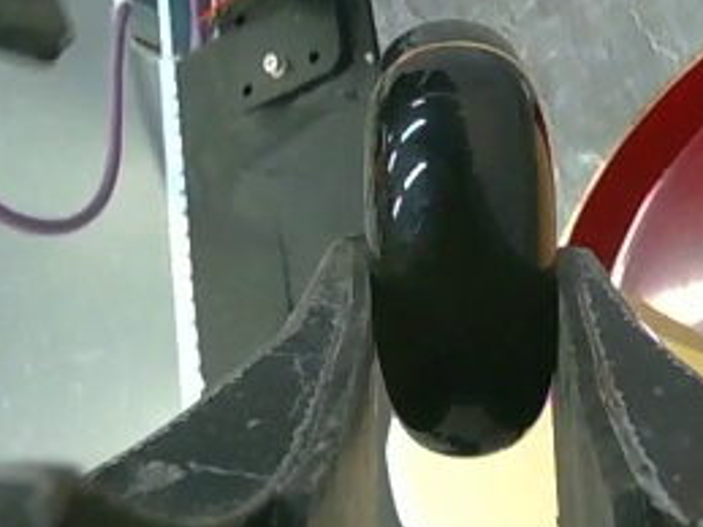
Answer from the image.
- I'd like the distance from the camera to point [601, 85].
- 15.9 inches
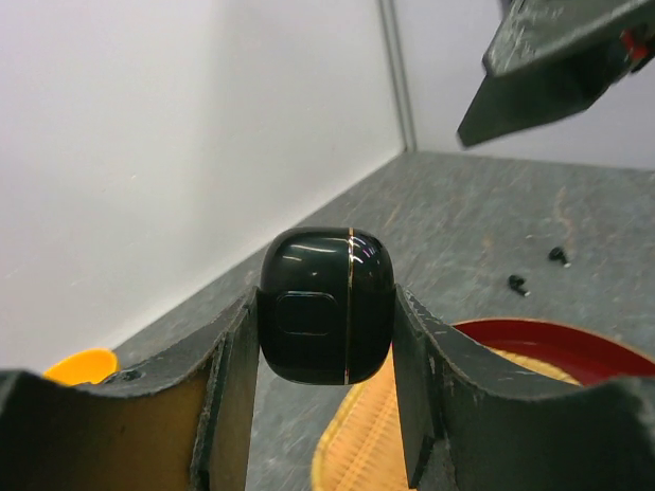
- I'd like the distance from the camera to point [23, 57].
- 19.1 inches
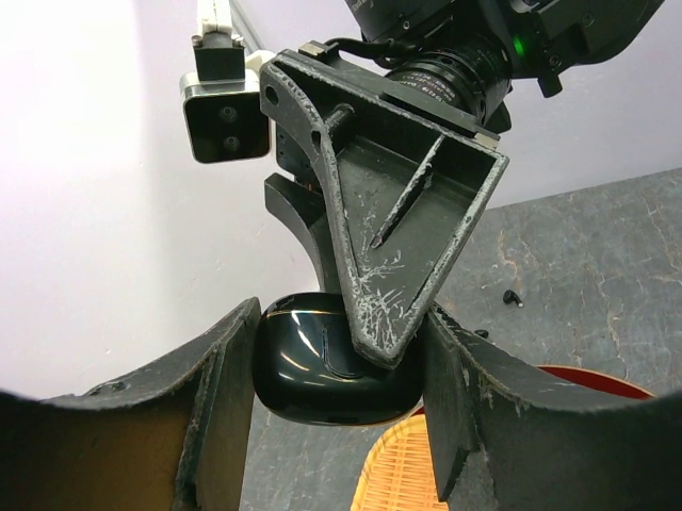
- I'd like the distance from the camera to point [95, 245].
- 24.5 inches
